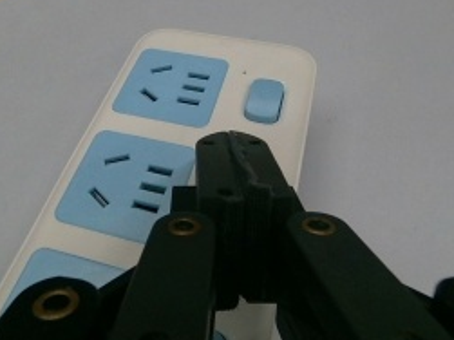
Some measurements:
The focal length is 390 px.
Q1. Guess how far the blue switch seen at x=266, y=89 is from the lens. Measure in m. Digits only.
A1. 0.134

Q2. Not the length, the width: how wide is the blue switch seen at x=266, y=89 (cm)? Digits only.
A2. 1.1

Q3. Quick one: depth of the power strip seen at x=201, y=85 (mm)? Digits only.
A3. 138

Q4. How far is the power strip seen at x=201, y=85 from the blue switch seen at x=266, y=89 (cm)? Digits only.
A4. 2.3

